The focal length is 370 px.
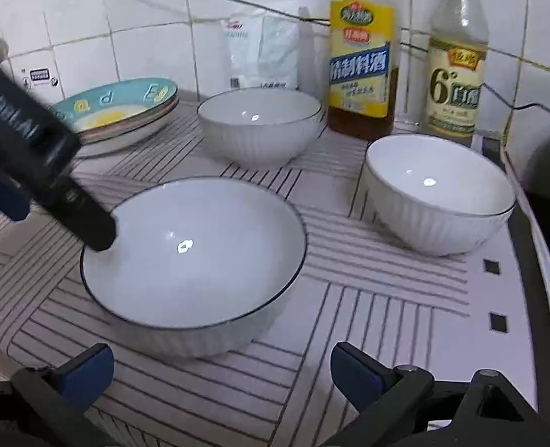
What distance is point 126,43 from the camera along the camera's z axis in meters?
0.533

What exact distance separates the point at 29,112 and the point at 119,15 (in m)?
0.541

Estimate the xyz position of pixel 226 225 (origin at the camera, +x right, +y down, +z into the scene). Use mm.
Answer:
(-32, 1, 239)

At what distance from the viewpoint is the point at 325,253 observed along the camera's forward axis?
282 millimetres

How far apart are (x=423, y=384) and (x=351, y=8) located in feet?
1.306

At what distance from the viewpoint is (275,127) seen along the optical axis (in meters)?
0.320

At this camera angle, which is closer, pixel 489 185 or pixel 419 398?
pixel 419 398

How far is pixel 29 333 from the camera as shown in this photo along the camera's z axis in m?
0.206

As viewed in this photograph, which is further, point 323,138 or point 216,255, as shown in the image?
point 323,138

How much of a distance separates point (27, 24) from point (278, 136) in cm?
61.9

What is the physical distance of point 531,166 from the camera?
1.440 ft

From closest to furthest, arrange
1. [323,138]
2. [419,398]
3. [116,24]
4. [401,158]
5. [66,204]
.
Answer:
[419,398] < [66,204] < [401,158] < [323,138] < [116,24]

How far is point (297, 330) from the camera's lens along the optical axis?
22.1 centimetres

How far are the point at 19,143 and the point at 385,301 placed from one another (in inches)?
9.07

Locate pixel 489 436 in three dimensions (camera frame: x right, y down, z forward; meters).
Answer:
(0.044, 0.039, 0.054)

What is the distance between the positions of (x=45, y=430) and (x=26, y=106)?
0.312 feet

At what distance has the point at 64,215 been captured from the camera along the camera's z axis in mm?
136

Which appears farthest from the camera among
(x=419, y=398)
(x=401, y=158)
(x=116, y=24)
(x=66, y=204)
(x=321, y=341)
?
(x=116, y=24)

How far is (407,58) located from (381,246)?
28.7 centimetres

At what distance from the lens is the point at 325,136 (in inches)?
17.87

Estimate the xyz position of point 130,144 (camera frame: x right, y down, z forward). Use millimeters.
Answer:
(-168, -97, 410)

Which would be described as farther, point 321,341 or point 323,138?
point 323,138

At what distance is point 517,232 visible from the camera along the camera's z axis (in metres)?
0.311
